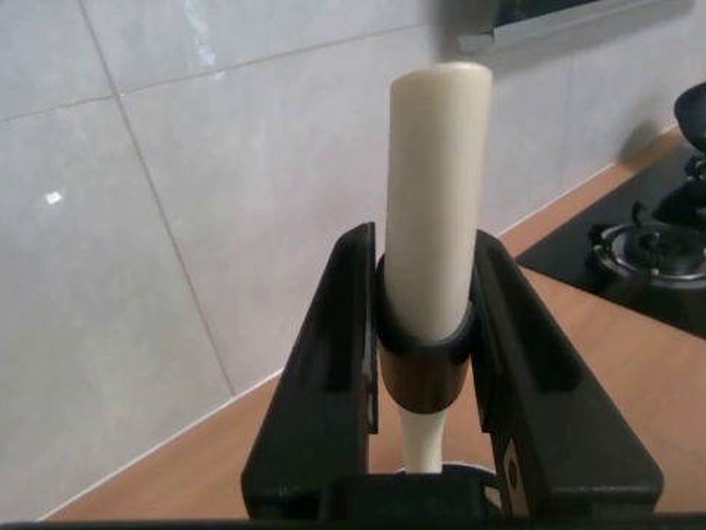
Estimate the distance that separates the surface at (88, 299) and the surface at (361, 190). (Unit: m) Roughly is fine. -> 0.37 metres.
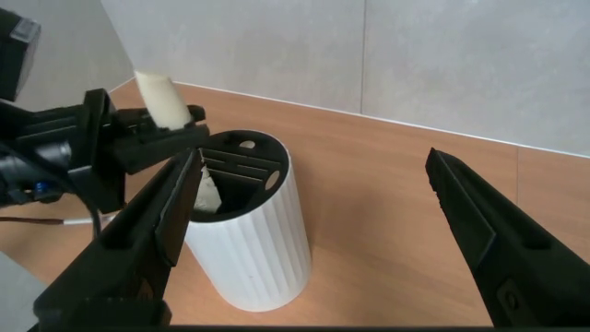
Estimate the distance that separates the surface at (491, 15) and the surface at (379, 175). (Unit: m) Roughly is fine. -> 0.32 metres.
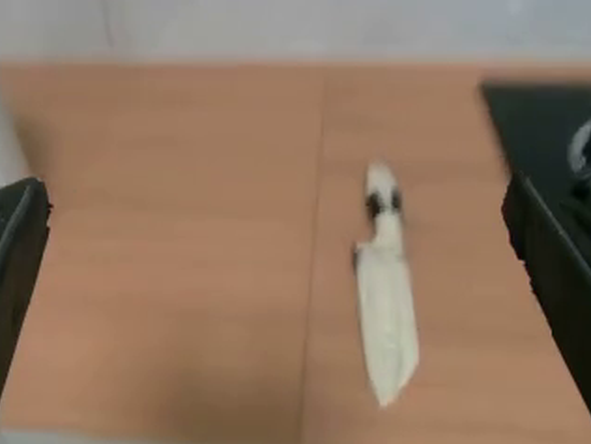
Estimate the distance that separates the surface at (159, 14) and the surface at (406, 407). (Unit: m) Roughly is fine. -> 0.64 metres.
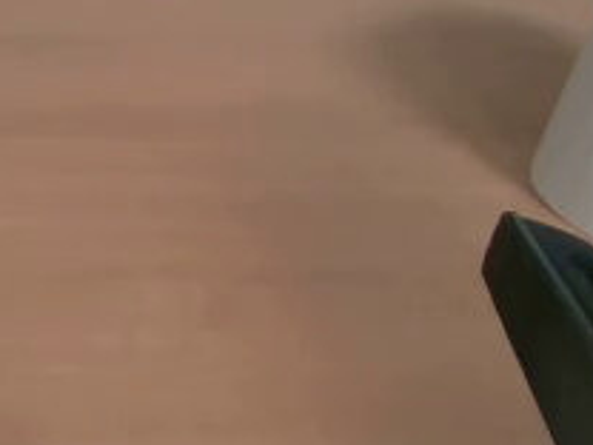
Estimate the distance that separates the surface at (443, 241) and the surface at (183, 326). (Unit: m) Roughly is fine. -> 0.16 metres.
